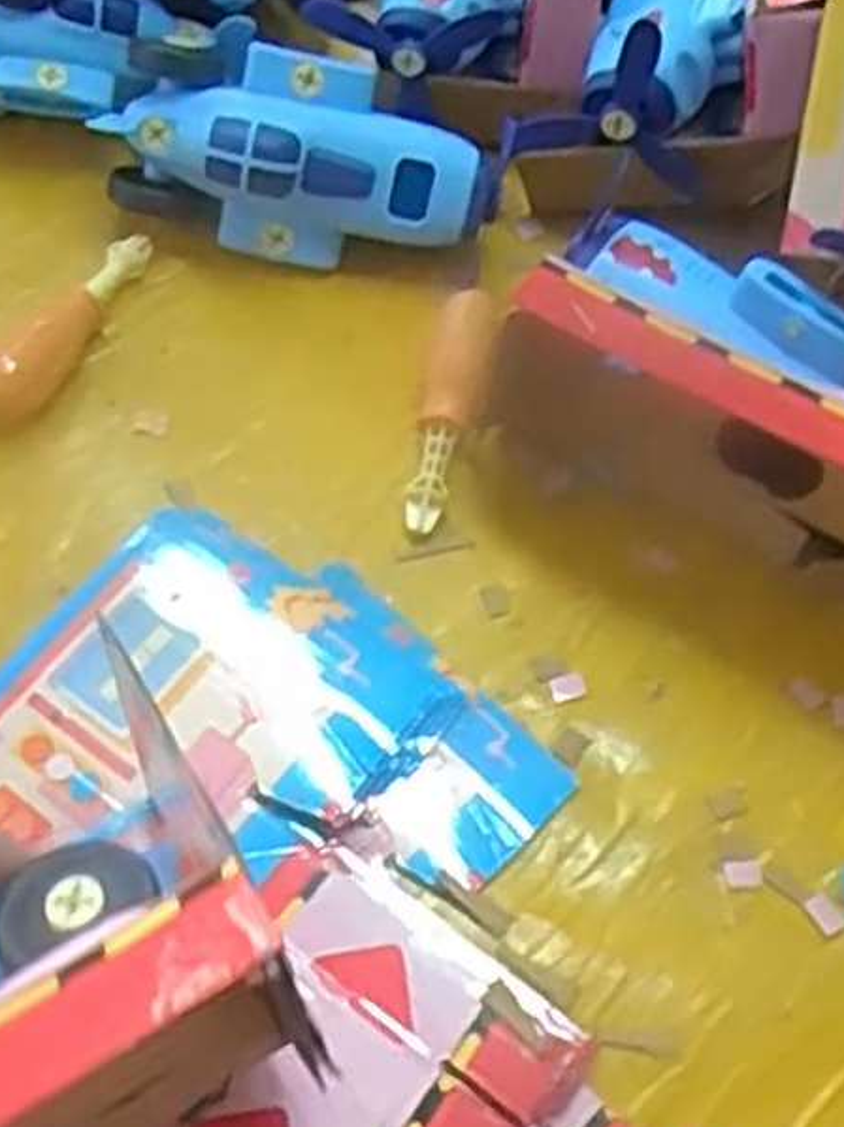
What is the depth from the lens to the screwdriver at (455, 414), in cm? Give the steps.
Edges: (474, 288), (422, 542)
Real size across the line of sight ~ 9.1 cm
Size in pixels = sqrt((474 - 422)**2 + (542 - 288)**2) = 259 px
Focal length ~ 1350 px
Depth = focal length * real size / size in pixels = 1350 * 9.1 / 259 = 47.4 cm
